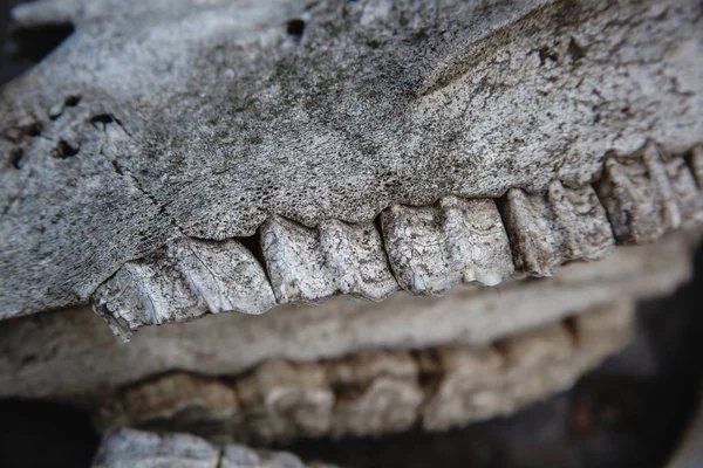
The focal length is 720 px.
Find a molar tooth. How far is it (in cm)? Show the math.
Position in the image: (184, 286)
Endpoints: (93, 302), (261, 272)
Apparent size = √((261 − 93)² + (302 − 272)²) = 171 px
Actual size ≈ 3.6 cm
Depth = focal length × actual size ÷ apparent size = 720 × 3.6 ÷ 171 = 15.2 cm
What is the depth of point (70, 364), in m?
0.192
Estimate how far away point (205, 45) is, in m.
0.133
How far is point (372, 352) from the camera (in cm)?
22.4
